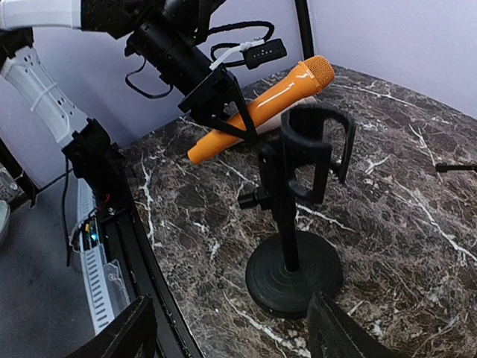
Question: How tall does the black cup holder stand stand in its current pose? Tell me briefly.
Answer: In this pose, the height of the black cup holder stand is 0.218 m.

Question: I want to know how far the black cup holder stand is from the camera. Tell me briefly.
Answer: The black cup holder stand is at a depth of 0.272 m.

